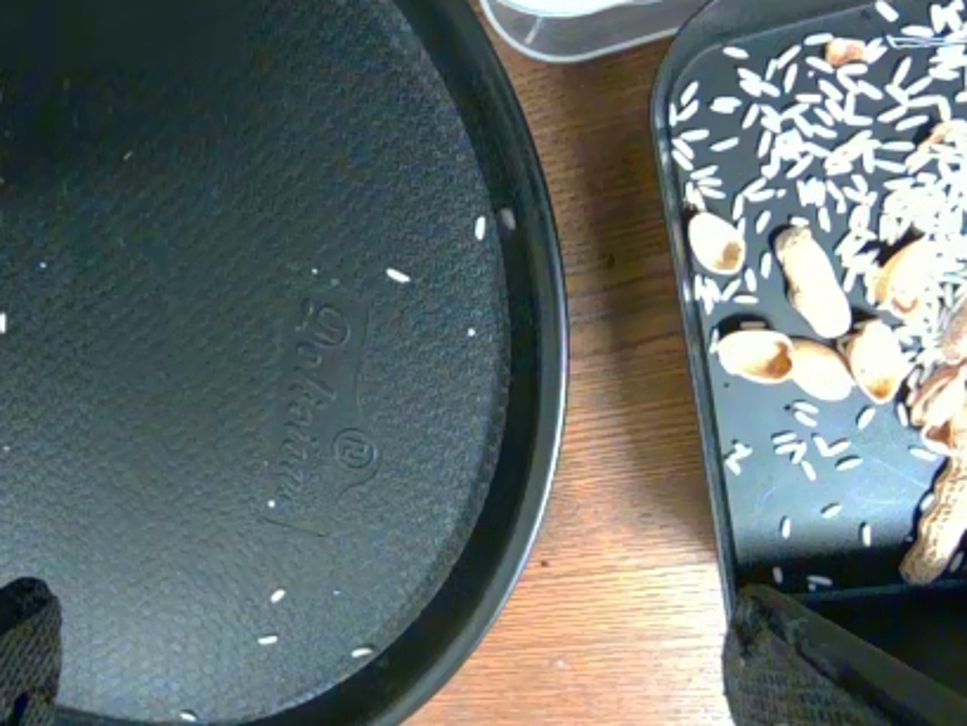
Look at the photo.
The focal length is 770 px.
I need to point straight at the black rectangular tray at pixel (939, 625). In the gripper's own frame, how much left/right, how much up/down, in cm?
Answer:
Move 15.7 cm to the right and 9.3 cm down.
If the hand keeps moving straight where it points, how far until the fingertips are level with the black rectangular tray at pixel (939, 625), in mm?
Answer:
Something like 93 mm.
